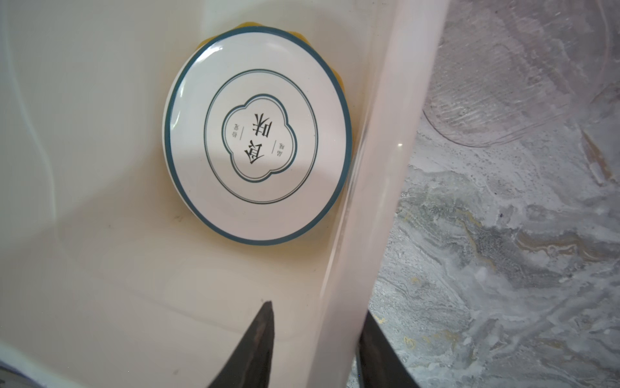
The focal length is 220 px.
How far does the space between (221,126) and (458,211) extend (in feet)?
0.832

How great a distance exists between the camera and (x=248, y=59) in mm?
193

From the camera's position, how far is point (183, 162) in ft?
0.716

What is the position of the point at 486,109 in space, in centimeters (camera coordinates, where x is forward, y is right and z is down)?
(21.0, 16.8, -7.2)

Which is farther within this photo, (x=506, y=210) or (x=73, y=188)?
(x=506, y=210)

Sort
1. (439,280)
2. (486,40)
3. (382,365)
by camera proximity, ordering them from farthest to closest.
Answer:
(439,280) > (486,40) > (382,365)

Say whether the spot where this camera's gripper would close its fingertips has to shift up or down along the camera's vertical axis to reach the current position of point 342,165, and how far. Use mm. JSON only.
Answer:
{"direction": "up", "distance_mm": 70}

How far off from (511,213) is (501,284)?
0.071 meters

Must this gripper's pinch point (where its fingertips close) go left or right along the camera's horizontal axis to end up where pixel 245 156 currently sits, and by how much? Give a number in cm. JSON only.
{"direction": "left", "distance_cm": 6.3}

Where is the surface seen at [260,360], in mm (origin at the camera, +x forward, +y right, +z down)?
(72, -17, 53)

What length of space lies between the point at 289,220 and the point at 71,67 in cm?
19.8

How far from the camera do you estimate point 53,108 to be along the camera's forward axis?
6.16 inches

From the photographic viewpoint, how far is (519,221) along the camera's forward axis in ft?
0.712

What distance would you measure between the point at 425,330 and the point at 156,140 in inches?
13.77

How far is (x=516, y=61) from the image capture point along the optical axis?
0.658 ft

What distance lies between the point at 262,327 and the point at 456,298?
24.8 cm

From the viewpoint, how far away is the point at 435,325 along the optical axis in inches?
9.73

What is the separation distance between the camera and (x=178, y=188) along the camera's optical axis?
0.221 metres

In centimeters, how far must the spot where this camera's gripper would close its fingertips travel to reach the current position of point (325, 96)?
15.5

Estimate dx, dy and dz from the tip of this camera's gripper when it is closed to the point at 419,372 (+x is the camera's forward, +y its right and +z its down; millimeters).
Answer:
(164, 128, 153)

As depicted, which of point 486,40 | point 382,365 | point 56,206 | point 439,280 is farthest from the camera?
point 439,280

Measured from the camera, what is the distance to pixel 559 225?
211 millimetres

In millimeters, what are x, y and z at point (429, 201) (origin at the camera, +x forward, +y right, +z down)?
(230, 125, 12)

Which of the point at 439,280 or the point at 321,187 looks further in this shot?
the point at 439,280

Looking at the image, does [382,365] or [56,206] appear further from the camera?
[56,206]

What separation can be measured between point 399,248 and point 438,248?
40 millimetres

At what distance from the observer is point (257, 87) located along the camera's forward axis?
0.199 m
